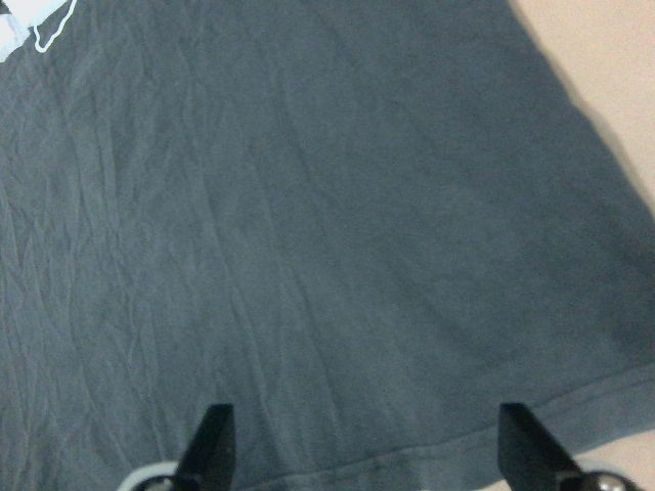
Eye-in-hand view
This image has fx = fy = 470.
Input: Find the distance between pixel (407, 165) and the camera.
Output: 0.237 metres.
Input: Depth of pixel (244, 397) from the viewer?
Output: 0.275 metres.
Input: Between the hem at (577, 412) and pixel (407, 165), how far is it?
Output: 0.134 metres.
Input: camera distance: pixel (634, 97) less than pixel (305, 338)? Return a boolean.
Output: True
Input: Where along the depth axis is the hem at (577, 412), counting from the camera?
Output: 0.200 metres.
